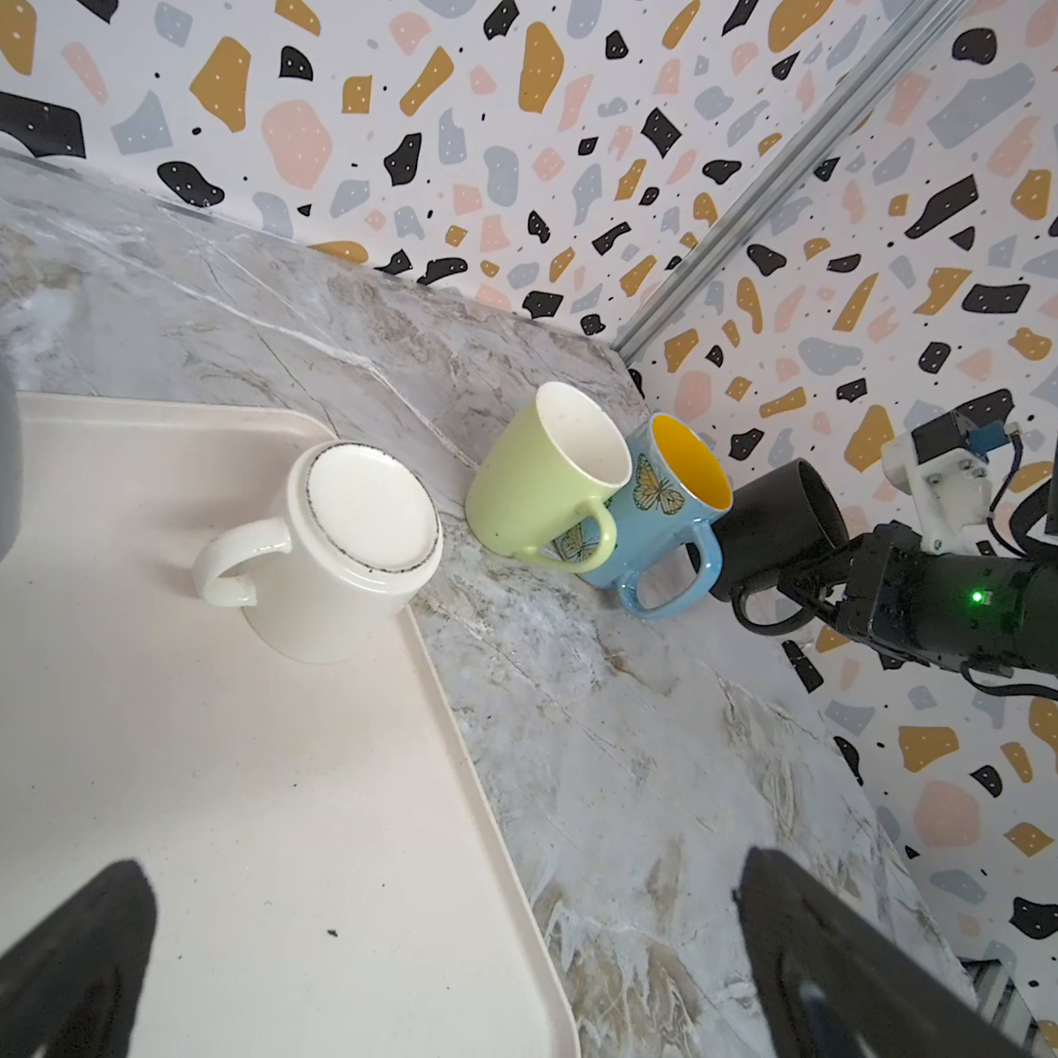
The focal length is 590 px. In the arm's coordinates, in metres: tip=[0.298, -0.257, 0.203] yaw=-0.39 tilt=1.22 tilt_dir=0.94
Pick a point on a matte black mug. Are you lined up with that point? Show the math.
Matte black mug: at (774, 529)
Spot straight below the gripper: (178, 989)
Gap right in the image ≈ 0.328 m
Gap up in the image ≈ 0.269 m
Image right, in the arm's axes = (cos(yaw), sin(yaw)) = (cos(-0.39), sin(-0.39)) = (0.925, -0.380)
Image up, in the arm's axes = (-sin(yaw), cos(yaw)) = (0.380, 0.925)
Move = gap right × image right + gap up × image up = 0.328 × (0.925, -0.380) + 0.269 × (0.380, 0.925) = (0.406, 0.124) m
Goal = tip + move = (0.298, -0.257) + (0.406, 0.124) = (0.704, -0.133) m
Distance to move = √(0.406² + 0.124²) = 0.425 m
Lined up (within 0.02 m)? 0.425 ≥ 0.02, so no
